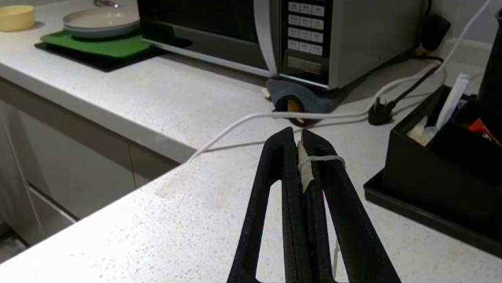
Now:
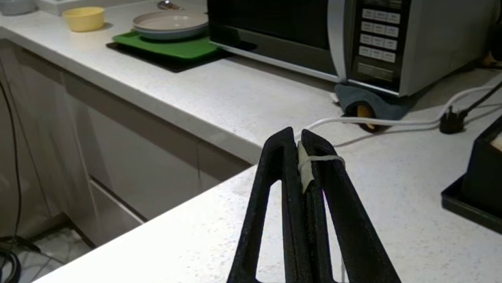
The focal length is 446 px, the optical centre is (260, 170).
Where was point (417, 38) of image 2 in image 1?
[342, 30]
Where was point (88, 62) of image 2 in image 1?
[14, 63]
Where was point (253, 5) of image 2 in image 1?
[188, 1]
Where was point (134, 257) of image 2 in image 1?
[43, 270]
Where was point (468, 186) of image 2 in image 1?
[388, 177]
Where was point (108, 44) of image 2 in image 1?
[36, 44]
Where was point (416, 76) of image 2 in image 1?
[344, 68]
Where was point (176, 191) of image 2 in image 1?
[113, 195]
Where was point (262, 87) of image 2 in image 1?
[194, 84]
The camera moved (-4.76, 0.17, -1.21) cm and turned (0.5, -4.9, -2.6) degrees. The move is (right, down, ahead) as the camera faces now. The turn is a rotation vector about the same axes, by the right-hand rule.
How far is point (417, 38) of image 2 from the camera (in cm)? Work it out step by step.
Match in image 1: (342, 30)
Lens distortion: small
With the camera's turn undone = (342, 30) rotated by (-0.5, 4.9, 2.6) degrees = (388, 36)
Shift in x = 388 - 417 = -29 px
Pixels from centre = 388 - 260 = 128 px
Depth = (focal length * move right - pixels from centre * move ahead) / shift = (446 * (-4.76) - 128 * (-1.21)) / (-29) = (-2122.96 - (-154.88)) / (-29) = -1968.08 / (-29) = 67.9 cm
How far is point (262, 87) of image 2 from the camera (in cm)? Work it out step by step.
Match in image 1: (194, 84)
Lens distortion: small
With the camera's turn undone = (194, 84) rotated by (-0.5, 4.9, 2.6) degrees = (236, 87)
Shift in x = 236 - 262 = -26 px
Pixels from centre = 236 - 260 = -24 px
Depth = (focal length * move right - pixels from centre * move ahead) / shift = (446 * (-4.76) - (-24) * (-1.21)) / (-26) = (-2122.96 - 29.04) / (-26) = -2152 / (-26) = 82.8 cm
